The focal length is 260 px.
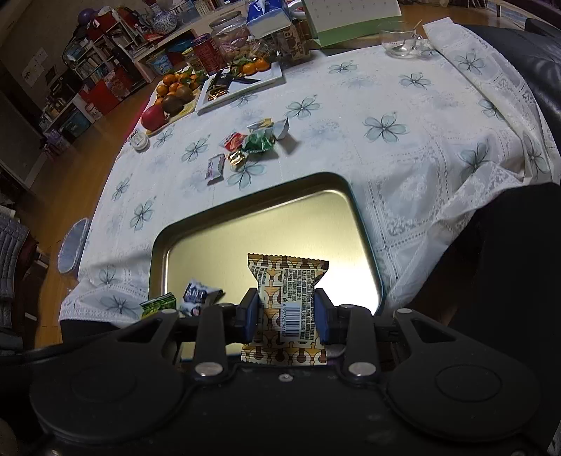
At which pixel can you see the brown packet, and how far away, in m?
(287, 295), 0.137 m

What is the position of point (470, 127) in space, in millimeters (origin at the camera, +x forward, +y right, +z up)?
(337, 307, 174)

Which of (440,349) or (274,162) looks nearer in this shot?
(440,349)

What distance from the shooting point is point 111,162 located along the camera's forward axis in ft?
4.834

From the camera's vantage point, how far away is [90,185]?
4.723 ft

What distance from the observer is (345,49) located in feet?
1.920

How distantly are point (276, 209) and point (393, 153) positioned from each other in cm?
19.3

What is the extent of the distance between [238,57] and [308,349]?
2.832 ft

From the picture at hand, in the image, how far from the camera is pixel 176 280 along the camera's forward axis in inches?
14.38

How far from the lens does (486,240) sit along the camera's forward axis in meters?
0.214

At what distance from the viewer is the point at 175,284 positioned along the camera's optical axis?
0.362m

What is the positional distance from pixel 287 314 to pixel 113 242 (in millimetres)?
522

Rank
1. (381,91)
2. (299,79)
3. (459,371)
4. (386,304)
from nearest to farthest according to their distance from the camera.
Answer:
(459,371) < (386,304) < (381,91) < (299,79)

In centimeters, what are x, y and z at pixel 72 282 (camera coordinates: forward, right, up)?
(63.6, -71.1, -17.1)

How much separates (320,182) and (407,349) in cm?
30.3

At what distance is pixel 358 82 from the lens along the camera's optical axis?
0.480m

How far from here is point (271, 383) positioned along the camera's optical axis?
0.053 meters

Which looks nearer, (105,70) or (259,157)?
(259,157)
